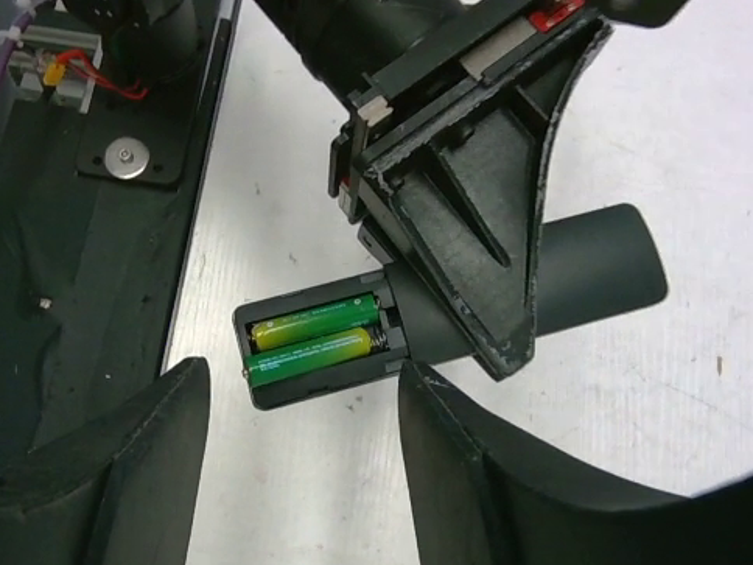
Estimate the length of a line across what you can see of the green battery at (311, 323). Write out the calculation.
Actual size: about 4.4 cm
Edges: (251, 338), (378, 307)
Size in the image = sqrt((378 - 251)^2 + (338 - 307)^2) = 131 px
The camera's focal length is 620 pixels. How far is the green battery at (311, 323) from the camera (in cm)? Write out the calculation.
Depth = focal length * actual size / size in the image = 620 * 4.4 / 131 = 20.8 cm
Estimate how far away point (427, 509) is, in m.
0.109
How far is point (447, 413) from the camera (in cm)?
10.7
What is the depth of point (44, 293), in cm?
38.1
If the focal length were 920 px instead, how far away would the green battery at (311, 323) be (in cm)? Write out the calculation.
Depth = focal length * actual size / size in the image = 920 * 4.4 / 131 = 30.9 cm
